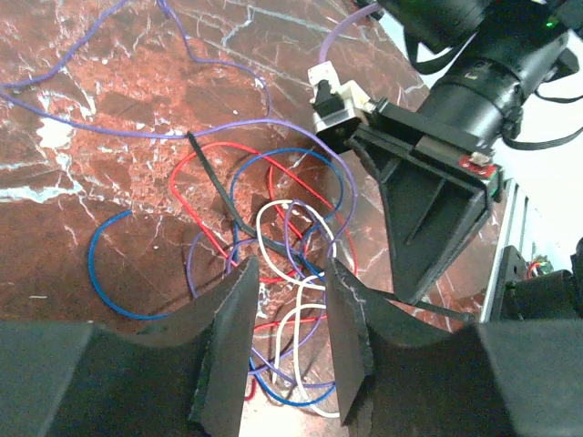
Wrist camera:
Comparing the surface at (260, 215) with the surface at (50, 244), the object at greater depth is the surface at (260, 215).
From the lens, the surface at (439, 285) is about 13.3 inches away.
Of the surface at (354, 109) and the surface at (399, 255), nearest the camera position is the surface at (399, 255).
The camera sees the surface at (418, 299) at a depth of 8.9 inches.
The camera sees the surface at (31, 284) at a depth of 5.9 inches.
